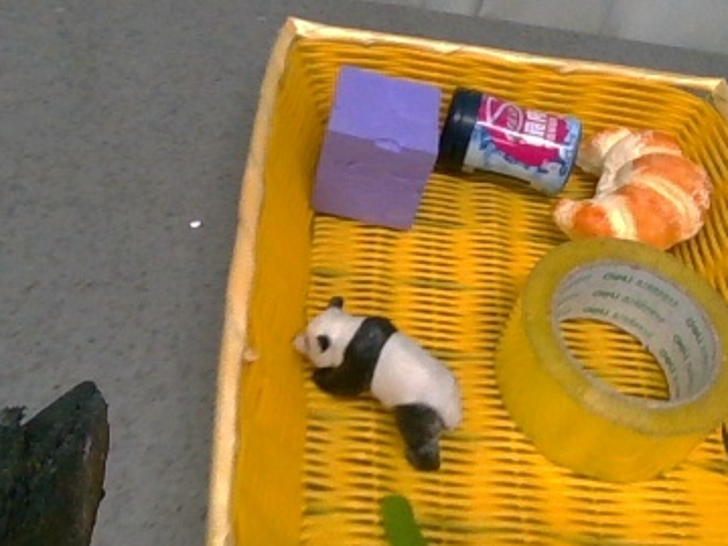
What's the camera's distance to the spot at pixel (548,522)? roughly 36.5 centimetres
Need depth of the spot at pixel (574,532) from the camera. roughly 36.4 centimetres
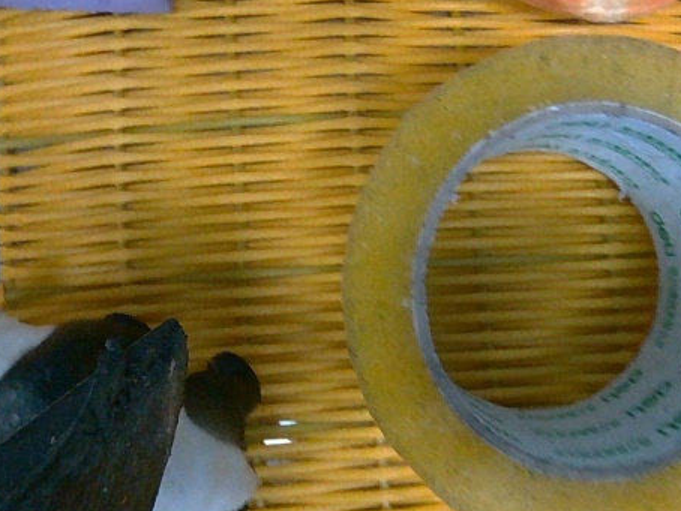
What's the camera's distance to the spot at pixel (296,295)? roughly 17.5 centimetres
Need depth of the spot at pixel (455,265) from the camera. roughly 17.4 centimetres
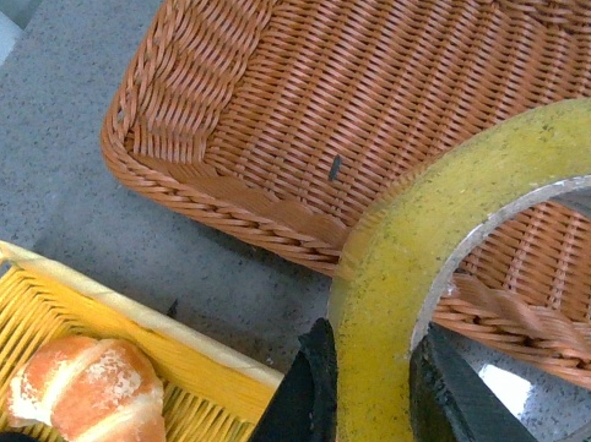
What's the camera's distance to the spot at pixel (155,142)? roughly 28.9 centimetres
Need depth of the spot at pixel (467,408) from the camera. roughly 7.0 centimetres
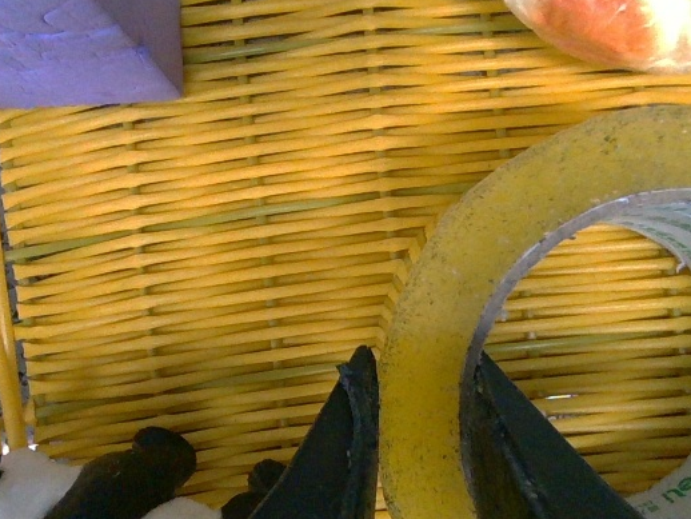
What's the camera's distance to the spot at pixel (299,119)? roughly 14.6 centimetres
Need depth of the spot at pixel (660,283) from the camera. roughly 13.9 centimetres
